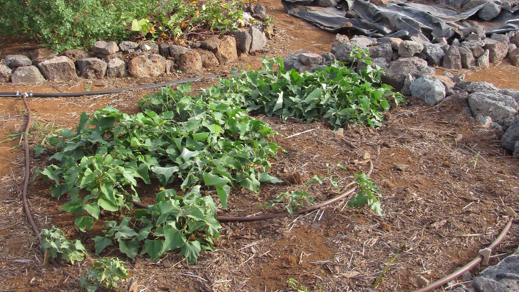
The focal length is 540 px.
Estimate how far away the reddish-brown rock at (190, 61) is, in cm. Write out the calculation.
Edges: (175, 61), (202, 61)
Physical size ≈ 25.5 cm
Size in the image = 202 − 175 = 27 px
Distance from the camera = focal length × physical size ÷ size in the image = 540 × 25.5 ÷ 27 = 510.0 cm
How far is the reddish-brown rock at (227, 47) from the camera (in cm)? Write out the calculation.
Edges: (223, 35), (223, 63)
Physical size ≈ 28.6 cm
Size in the image = 63 − 35 = 28 px
Distance from the camera = focal length × physical size ÷ size in the image = 540 × 28.6 ÷ 28 = 551.6 cm
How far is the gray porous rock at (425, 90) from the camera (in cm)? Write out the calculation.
Edges: (409, 89), (445, 89)
Physical size ≈ 30.4 cm
Size in the image = 445 − 409 = 36 px
Distance from the camera = focal length × physical size ÷ size in the image = 540 × 30.4 ÷ 36 = 456.0 cm
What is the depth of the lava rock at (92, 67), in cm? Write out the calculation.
Edges: (75, 68), (106, 68)
Physical size ≈ 27.7 cm
Size in the image = 106 − 75 = 31 px
Distance from the camera = focal length × physical size ÷ size in the image = 540 × 27.7 ÷ 31 = 482.5 cm
